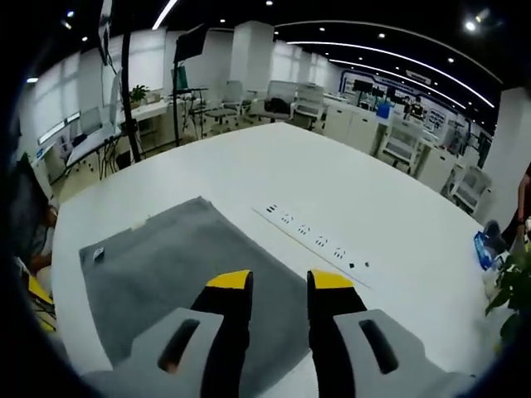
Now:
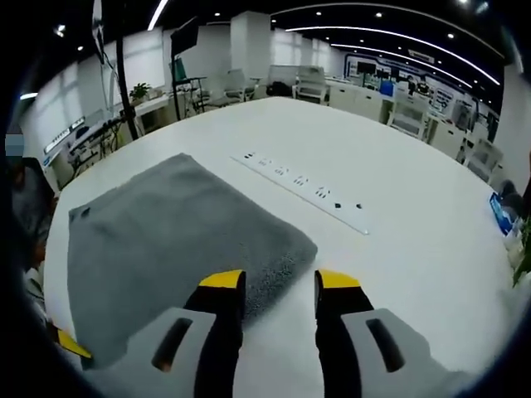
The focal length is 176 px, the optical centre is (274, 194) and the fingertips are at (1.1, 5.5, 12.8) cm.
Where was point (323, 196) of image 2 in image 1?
[340, 257]
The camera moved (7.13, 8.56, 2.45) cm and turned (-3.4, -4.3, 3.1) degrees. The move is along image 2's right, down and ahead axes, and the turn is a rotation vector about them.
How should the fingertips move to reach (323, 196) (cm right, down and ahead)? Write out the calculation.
In image 1: (340, 257)
Lens distortion: too large to triangulate
Depth by eye ≈ 26.0 cm
Right of the camera ≈ 7.4 cm
Down from the camera ≈ 0.4 cm
From the fingertips = (right, down, depth) - fingertips = (7.4, 0.4, 26.0) - (1.1, 5.5, 12.8) = (6.3, -5.1, 13.2) cm
Between the fingers? no
